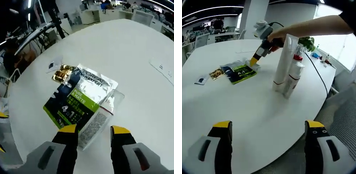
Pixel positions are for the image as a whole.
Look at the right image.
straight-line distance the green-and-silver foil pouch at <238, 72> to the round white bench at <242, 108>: 173 millimeters
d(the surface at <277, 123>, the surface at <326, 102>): 276 millimeters
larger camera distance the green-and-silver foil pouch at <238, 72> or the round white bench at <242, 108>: the green-and-silver foil pouch
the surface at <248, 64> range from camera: 342 millimeters
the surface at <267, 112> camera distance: 204 millimeters
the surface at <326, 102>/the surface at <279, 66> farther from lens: the surface at <326, 102>
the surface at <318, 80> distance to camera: 419 millimeters
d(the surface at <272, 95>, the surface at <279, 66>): 97 millimeters
